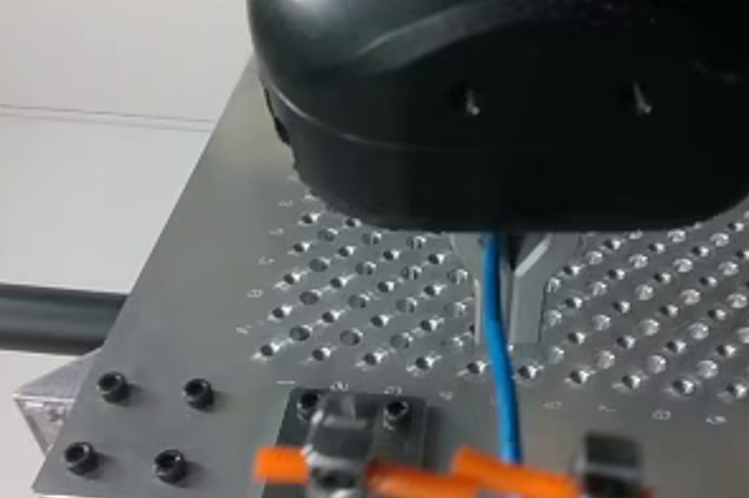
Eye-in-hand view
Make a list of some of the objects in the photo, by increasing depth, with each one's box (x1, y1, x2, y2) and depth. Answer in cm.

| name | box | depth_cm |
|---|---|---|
| black bolt | [63, 442, 99, 475] | 25.6 |
| black bolt | [155, 450, 188, 483] | 25.7 |
| black bolt | [383, 399, 411, 427] | 27.1 |
| black bolt | [297, 391, 322, 422] | 27.2 |
| black bolt | [96, 371, 129, 404] | 27.3 |
| black bolt | [183, 379, 216, 409] | 27.8 |

